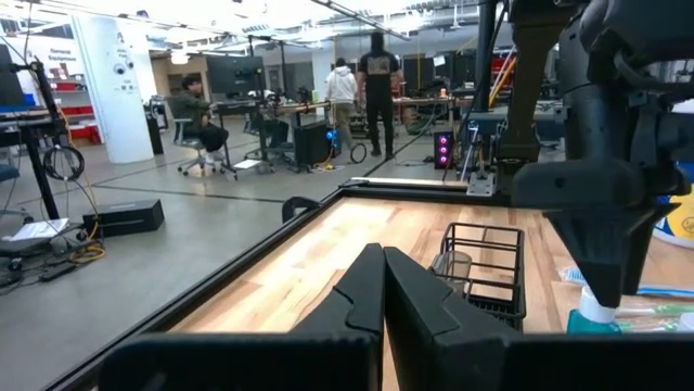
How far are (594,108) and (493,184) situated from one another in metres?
0.49

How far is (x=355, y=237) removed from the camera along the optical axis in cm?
58.2

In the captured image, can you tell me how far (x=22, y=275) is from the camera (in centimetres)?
200.3

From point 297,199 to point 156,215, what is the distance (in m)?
2.31

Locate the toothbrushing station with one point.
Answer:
(485,275)

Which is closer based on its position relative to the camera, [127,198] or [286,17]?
[127,198]

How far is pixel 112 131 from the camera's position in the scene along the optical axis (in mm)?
3990

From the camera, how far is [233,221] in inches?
103.33

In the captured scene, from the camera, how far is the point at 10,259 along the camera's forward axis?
2111mm

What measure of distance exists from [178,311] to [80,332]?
1575 mm

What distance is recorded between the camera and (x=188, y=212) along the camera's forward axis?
2.85 meters

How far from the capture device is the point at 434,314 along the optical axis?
0.07 meters

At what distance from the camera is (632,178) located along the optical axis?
7.62 inches

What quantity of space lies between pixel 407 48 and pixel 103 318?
14.530 ft

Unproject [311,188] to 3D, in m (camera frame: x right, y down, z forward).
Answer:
(-0.353, -0.096, 3.241)

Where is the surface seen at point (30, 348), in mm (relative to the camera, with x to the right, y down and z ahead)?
(-1340, 625, 1459)

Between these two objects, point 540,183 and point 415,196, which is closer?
point 540,183
